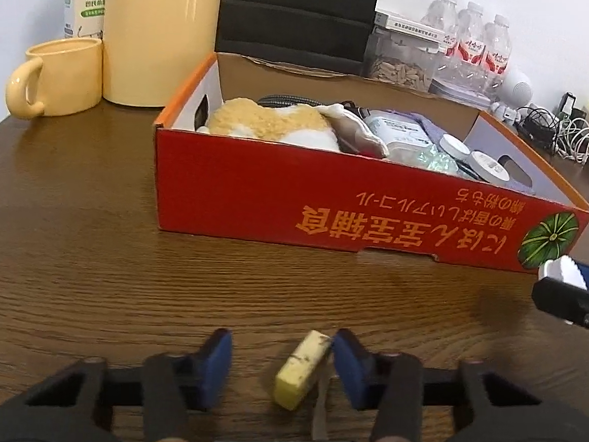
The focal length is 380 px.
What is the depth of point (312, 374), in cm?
15.4
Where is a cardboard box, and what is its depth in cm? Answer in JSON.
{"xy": [217, 185], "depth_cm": 21.1}
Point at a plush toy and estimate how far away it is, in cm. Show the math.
Location: (301, 125)
Edges: (213, 113), (333, 130)
Apparent size = sqrt((333 - 213)^2 + (130 - 113)^2) = 121 px
True size: about 9.4 cm
Distance from the camera = focal length * true size / apparent size = 380 * 9.4 / 121 = 29.5 cm
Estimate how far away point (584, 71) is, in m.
0.628
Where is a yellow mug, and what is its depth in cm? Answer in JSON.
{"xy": [59, 80], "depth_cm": 33.2}
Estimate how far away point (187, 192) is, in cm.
21.4
